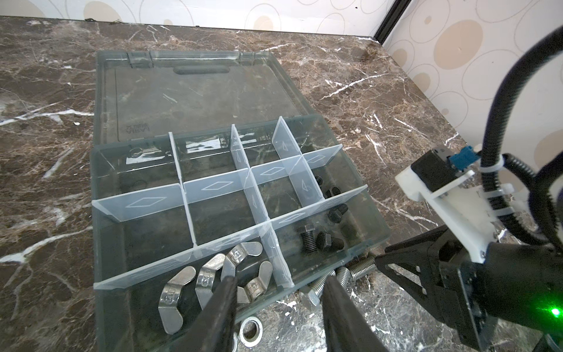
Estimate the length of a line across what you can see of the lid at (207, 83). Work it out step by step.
Actual span ~ 31.4 cm
Edges: (96, 98), (286, 74)
Apparent span = sqrt((286 - 96)**2 + (98 - 74)**2) = 192 px
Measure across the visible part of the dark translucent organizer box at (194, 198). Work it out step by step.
Actual span ~ 30.3 cm
Edges: (92, 201), (369, 195)
Apparent span = sqrt((369 - 92)**2 + (201 - 195)**2) = 277 px
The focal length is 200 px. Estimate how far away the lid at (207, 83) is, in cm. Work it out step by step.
Distance = focal length * actual span / apparent span = 200 * 31.4 / 192 = 32.7 cm
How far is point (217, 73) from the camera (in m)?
0.371
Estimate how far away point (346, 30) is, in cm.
62.5
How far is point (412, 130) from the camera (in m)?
0.453
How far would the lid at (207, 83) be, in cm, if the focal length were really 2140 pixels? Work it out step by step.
Distance = focal length * actual span / apparent span = 2140 * 31.4 / 192 = 350.0 cm
